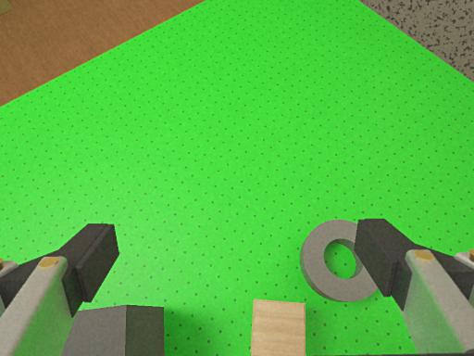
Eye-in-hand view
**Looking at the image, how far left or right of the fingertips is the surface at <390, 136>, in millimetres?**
Right 160 millimetres.

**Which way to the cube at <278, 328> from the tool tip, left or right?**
Right.

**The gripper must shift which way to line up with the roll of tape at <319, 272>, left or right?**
Right.

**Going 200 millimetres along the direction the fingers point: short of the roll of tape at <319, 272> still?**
No.

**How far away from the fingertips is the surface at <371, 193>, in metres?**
0.217 metres.

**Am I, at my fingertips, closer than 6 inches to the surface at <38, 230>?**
No.

